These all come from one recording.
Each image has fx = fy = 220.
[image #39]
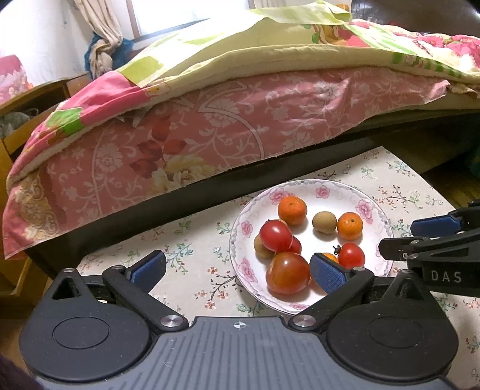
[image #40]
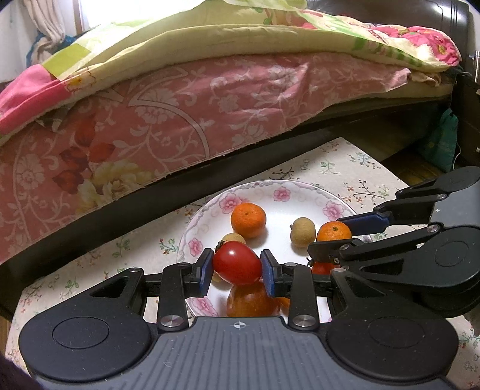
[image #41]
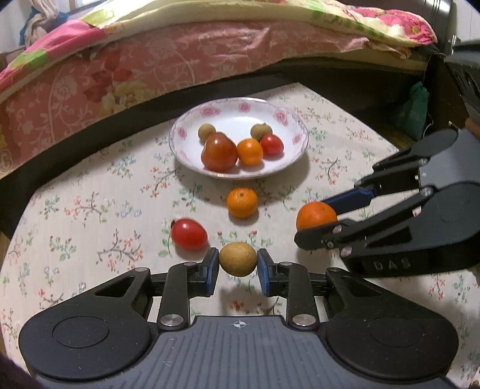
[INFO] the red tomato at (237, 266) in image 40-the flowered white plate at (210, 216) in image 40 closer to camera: The red tomato.
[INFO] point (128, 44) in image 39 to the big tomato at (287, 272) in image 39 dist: 2.796 m.
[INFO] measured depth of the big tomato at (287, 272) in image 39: 0.191 m.
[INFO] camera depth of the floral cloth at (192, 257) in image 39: 0.278 m.
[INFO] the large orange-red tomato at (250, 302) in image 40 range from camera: 0.149 m.
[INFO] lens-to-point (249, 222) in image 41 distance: 0.234 m.
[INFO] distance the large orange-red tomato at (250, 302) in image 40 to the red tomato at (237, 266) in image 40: 0.035 m.
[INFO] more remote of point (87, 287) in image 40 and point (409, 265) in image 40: Point (87, 287) in image 40.
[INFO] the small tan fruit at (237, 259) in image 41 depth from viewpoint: 0.141 m.
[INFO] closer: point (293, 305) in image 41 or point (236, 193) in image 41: Point (293, 305) in image 41.
